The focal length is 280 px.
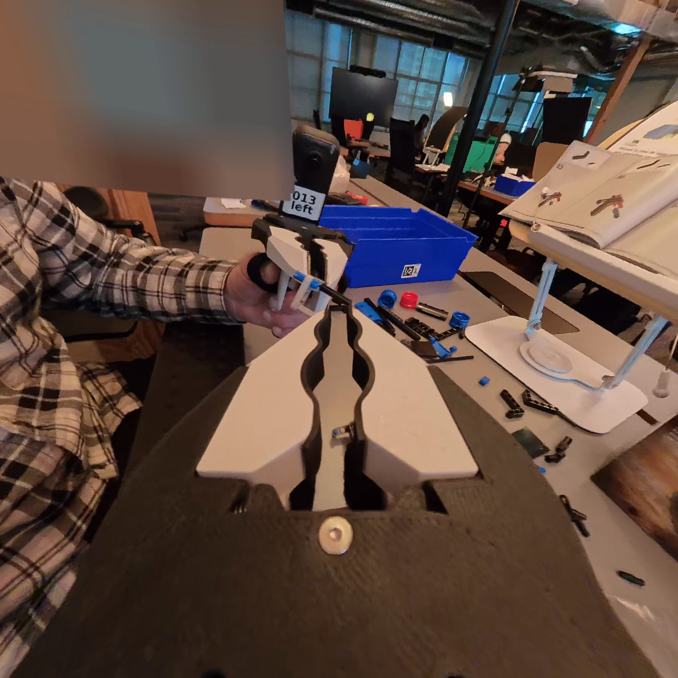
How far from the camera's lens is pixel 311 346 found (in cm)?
10.4

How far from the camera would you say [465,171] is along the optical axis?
2477 mm

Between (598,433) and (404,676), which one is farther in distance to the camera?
(598,433)

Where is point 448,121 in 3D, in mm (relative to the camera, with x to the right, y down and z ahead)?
(1065, -2110, 2762)

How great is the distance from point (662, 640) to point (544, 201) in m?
0.48

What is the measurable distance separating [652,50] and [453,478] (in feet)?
29.31

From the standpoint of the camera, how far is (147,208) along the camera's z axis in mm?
694

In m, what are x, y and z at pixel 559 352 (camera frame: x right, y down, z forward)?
(0.352, 0.022, 0.454)

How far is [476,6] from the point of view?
15.224 feet

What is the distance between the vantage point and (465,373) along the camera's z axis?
407mm

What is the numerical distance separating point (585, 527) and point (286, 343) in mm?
329

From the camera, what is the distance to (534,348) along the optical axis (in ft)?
1.50

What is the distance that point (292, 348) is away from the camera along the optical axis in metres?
0.10

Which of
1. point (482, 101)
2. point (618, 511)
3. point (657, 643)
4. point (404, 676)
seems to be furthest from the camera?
point (482, 101)

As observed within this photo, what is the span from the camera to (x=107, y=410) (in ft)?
1.21

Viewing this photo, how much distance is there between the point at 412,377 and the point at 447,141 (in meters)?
3.44

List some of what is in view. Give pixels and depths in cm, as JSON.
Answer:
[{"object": "blue pin", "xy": [314, 284], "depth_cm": 16.8}, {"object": "plaid sleeve", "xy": [128, 275], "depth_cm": 35.2}, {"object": "thin black axle", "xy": [335, 294], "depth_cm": 17.6}, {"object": "blue bin", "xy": [396, 245], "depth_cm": 52.7}, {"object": "white stand", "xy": [550, 352], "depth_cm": 45.4}, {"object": "open instruction booklet", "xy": [605, 194], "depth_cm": 35.3}]

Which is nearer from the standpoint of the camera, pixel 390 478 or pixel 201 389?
pixel 390 478
